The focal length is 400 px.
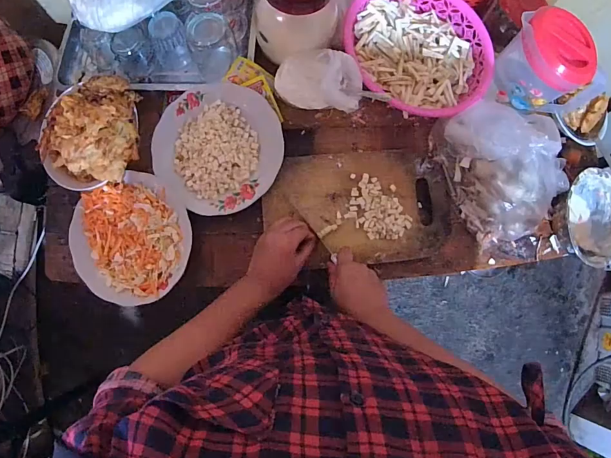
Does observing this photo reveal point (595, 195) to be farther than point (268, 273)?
Yes

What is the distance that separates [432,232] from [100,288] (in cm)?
53.3

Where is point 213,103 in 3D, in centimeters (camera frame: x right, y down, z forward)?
(-14.9, -20.2, 61.1)

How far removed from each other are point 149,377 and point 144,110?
451 mm

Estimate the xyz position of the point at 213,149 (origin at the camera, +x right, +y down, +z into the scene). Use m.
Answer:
(-0.142, -0.121, 0.592)

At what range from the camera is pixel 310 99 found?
560 millimetres

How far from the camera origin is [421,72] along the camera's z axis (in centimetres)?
60.3

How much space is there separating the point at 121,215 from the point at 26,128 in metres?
0.37

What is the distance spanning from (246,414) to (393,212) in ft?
1.45

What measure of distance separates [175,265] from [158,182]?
0.447 feet

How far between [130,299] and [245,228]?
0.708 feet

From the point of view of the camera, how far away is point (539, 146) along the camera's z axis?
42.8 centimetres

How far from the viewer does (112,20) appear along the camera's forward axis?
0.50 m

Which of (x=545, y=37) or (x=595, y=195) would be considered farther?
(x=595, y=195)

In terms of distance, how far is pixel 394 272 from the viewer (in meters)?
0.63

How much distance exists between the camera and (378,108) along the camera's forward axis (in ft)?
2.13

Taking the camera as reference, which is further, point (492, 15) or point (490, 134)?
point (492, 15)

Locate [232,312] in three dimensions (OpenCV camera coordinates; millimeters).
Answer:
(-93, 110, 501)

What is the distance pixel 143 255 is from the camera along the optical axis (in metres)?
0.58

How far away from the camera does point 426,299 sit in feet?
4.71

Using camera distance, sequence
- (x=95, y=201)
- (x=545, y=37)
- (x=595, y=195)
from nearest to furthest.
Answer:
(x=545, y=37) < (x=95, y=201) < (x=595, y=195)

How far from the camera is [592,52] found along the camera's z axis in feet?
1.47

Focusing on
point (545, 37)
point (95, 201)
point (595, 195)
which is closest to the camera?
point (545, 37)
